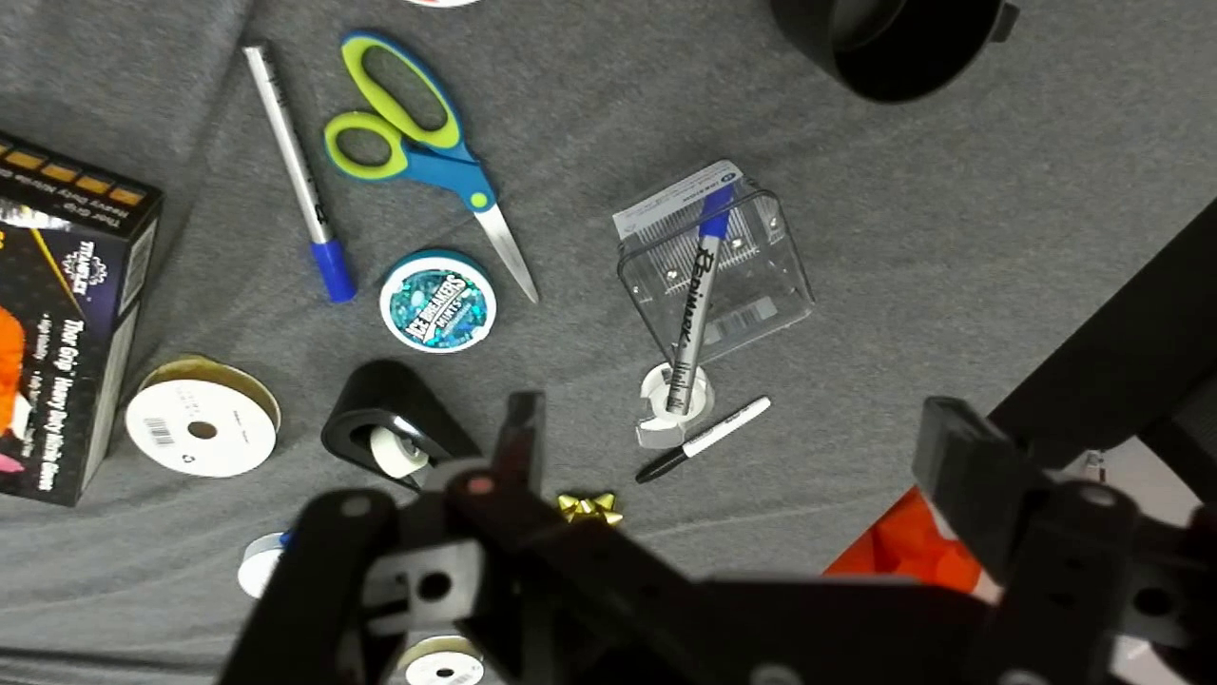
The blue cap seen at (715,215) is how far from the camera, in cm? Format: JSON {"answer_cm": 43.8}
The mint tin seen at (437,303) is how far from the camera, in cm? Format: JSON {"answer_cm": 47.9}
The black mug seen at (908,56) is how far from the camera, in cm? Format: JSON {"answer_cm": 36.7}
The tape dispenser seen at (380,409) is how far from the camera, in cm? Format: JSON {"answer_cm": 47.5}
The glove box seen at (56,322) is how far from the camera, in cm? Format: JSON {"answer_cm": 40.9}
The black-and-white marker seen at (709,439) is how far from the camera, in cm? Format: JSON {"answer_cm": 60.8}
